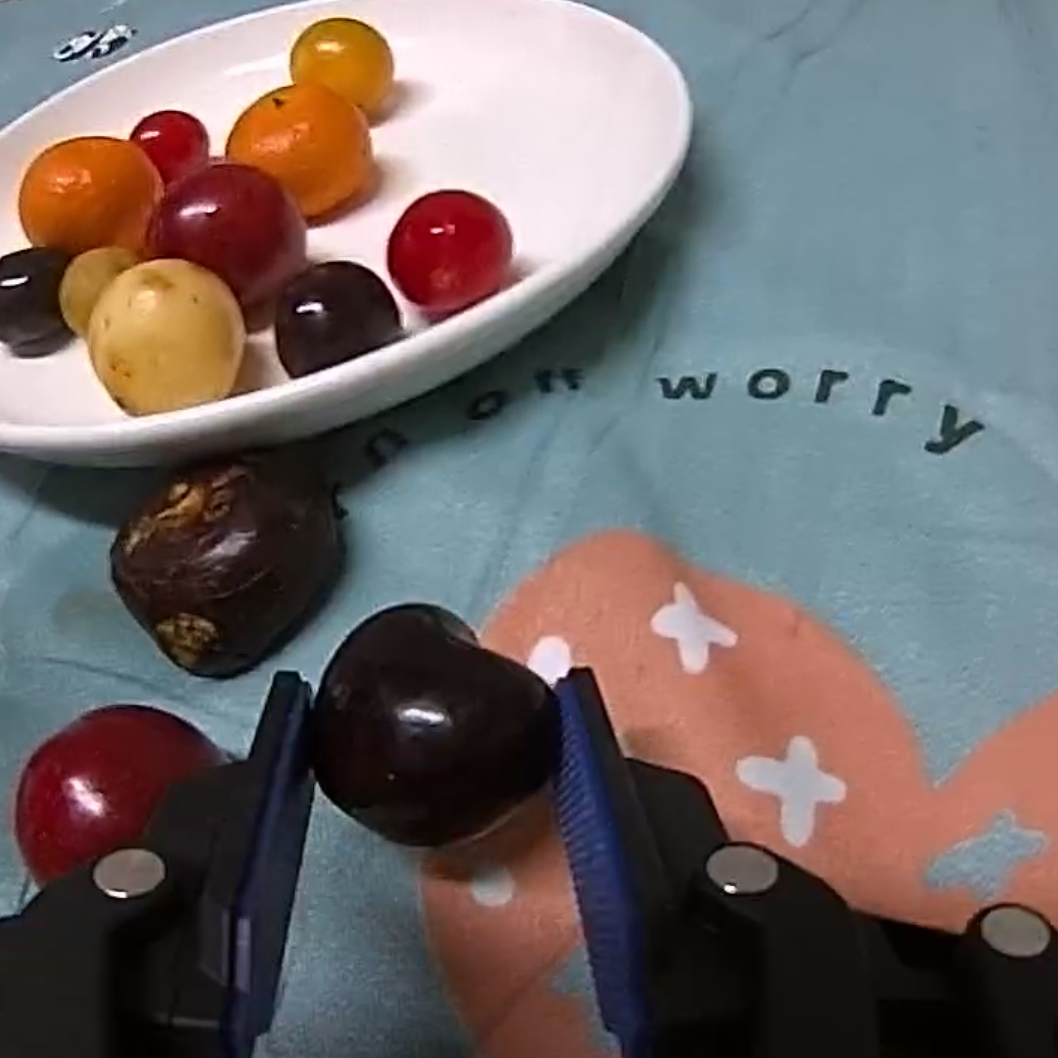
### Is the 0.03 metres finger gap wide enough to fit the dark wrinkled fruit located at (223,564)? Reply YES or NO.
NO

### Would the dark wrinkled fruit located at (223,564) need to be nudged right or left to be horizontally centred in the image?
right

### Answer farther or closer: relative to the camera, which way must the dark wrinkled fruit located at (223,564) move to reach the plate located at (546,106)?
farther

